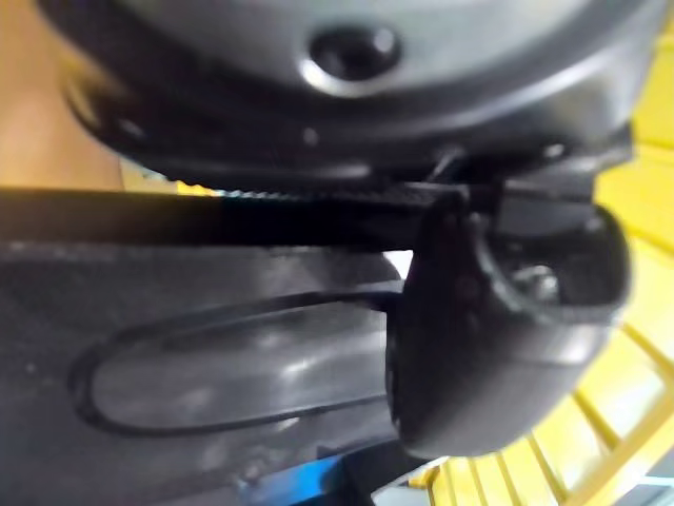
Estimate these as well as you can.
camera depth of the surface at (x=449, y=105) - 4.3 centimeters
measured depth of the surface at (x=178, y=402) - 8.9 centimeters
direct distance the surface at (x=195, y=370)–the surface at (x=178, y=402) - 1.2 centimeters
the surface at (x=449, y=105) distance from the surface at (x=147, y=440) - 11.3 centimeters
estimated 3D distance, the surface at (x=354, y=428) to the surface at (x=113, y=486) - 7.8 centimeters
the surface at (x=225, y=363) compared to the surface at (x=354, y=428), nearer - the surface at (x=225, y=363)
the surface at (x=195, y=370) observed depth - 8.7 centimeters
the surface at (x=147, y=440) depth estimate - 9.2 centimeters
